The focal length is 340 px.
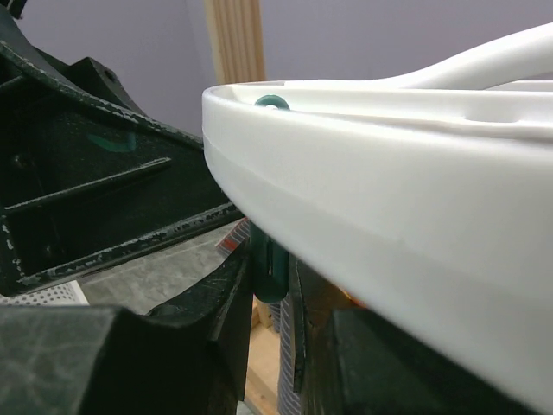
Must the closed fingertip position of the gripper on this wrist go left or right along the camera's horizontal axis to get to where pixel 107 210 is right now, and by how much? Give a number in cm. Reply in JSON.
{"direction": "left", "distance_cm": 5.3}

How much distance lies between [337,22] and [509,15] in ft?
0.617

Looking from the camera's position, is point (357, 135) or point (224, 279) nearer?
point (357, 135)

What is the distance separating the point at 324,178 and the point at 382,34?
0.383 meters

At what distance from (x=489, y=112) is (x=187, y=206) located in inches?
3.56

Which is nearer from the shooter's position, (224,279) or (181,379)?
(181,379)

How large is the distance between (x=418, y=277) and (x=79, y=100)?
0.367 ft

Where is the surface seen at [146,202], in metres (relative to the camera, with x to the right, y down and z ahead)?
(-0.045, -0.001, 0.112)

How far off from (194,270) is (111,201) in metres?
0.582

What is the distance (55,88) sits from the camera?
107 millimetres

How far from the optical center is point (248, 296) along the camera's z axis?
10.1cm

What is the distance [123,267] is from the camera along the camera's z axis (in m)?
0.684

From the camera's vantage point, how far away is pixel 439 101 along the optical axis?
89 mm

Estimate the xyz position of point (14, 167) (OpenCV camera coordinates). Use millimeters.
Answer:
(-86, -12, 107)

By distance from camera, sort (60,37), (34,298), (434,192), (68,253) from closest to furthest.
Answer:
(434,192)
(68,253)
(60,37)
(34,298)

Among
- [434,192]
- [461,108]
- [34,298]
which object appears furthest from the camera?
[34,298]

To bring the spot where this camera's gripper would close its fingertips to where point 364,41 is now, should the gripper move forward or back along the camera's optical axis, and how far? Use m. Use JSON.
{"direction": "forward", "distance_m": 0.249}

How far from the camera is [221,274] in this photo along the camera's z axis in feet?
0.334

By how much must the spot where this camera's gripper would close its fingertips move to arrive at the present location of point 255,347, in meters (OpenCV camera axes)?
(-0.039, 0.205, 0.382)

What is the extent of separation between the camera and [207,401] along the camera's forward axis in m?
0.064

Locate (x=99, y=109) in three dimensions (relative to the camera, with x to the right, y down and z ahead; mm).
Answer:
(-60, -31, 110)

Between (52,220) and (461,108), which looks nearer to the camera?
(461,108)

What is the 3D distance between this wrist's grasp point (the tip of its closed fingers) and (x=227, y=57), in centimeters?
21.2

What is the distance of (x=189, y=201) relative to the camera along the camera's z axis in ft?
0.368

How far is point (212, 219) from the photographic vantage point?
110 mm

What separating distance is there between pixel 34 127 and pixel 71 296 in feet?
1.993

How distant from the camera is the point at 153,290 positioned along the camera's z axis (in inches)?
25.00
